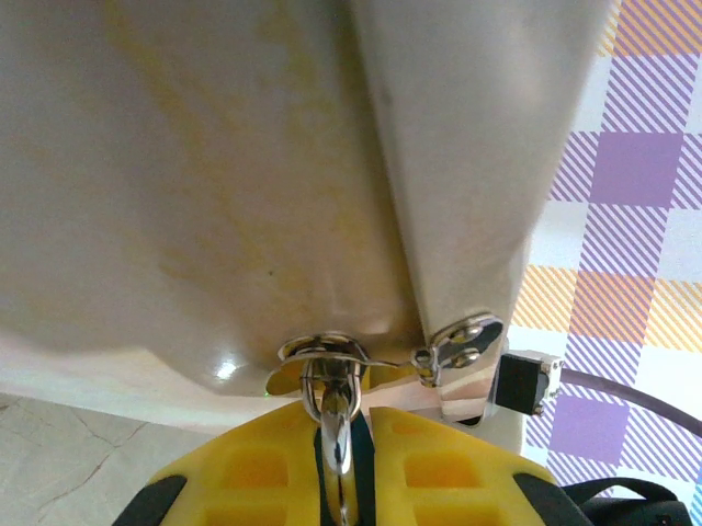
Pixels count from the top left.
The padlock seen at <333, 400> lies at roughly 7 cm from the camera.
From the viewpoint of this photo, the spot at pixel <607, 375> is 57 cm away.
The padlock seen at <333, 400> lies at a distance from the spot at pixel <671, 320> of about 63 cm.
Measured in 3D, the distance from the spot at pixel <683, 44> to the spot at pixel <576, 206> is 21 cm.
In camera coordinates, the spot at pixel <671, 320> has a depth of 54 cm.
Going straight from the spot at pixel <329, 356> to the spot at pixel <607, 375> covers 63 cm.
Along the camera's viewing axis, the spot at pixel <329, 356> is 7 cm out.
For the spot at pixel <576, 206> versus the spot at pixel <535, 355>, closer to the camera is the spot at pixel <535, 355>.
